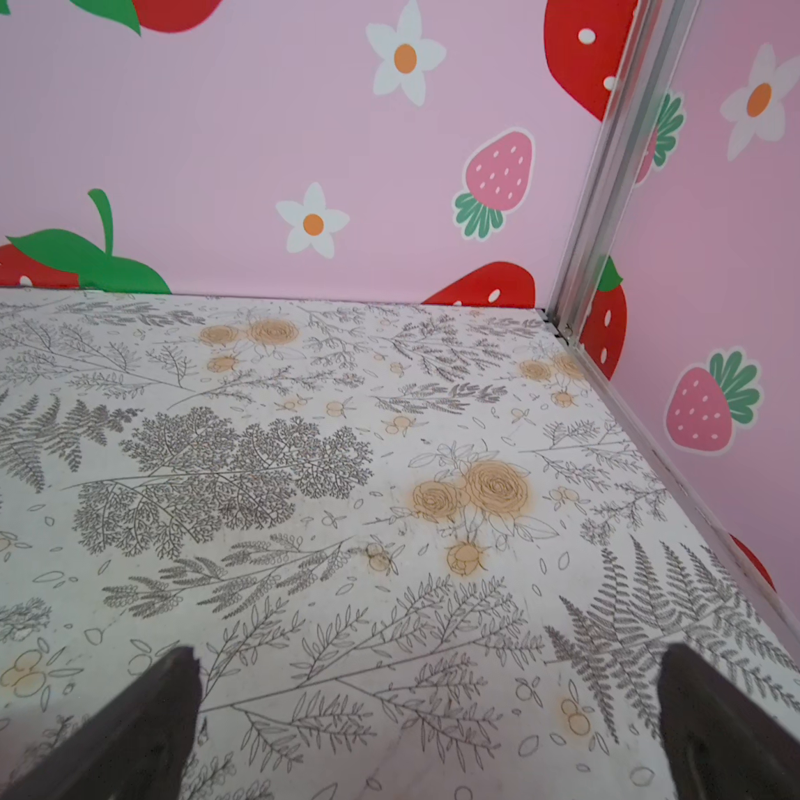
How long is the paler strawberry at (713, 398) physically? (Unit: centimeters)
8.5 cm

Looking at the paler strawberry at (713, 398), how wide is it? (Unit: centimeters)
5.5 cm

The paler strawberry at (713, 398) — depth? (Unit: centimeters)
35.7 cm

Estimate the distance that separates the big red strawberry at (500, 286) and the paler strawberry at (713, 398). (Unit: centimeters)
23.1 cm

